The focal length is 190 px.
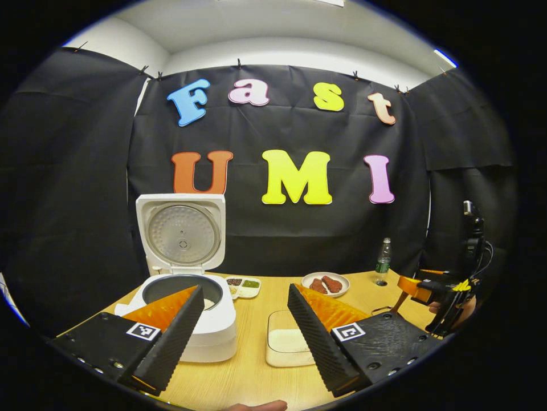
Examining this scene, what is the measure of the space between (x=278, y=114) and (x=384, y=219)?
0.792 metres

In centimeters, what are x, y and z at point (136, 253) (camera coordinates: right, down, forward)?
(-70.5, 28.5, 71.8)

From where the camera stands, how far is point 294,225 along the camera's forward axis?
31.75 inches

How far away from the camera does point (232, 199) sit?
79.0 cm

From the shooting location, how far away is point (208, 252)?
441 millimetres

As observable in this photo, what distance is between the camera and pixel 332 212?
2.666ft

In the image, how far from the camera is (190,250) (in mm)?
425

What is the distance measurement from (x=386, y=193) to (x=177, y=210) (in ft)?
2.953

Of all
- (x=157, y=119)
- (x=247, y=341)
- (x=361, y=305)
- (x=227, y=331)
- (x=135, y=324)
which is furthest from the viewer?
(x=157, y=119)

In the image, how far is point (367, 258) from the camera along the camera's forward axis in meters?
0.810

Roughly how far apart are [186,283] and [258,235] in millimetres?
450

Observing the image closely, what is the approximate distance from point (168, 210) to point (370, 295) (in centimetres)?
71.5

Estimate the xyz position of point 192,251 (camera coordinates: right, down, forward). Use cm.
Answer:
(-20.8, 13.7, 42.7)

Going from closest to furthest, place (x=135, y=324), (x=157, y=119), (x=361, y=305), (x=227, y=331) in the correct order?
(x=135, y=324), (x=227, y=331), (x=361, y=305), (x=157, y=119)

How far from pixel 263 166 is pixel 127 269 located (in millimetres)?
903

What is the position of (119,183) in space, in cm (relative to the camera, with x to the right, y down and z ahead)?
(-73.6, -12.6, 63.7)

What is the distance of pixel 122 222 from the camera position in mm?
657

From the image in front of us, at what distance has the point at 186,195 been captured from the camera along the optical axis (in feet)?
1.251

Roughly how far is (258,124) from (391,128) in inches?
29.46

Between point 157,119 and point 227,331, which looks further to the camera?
point 157,119

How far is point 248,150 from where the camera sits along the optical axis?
79.9 cm

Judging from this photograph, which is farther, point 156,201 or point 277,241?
point 277,241

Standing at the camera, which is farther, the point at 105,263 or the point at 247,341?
the point at 105,263
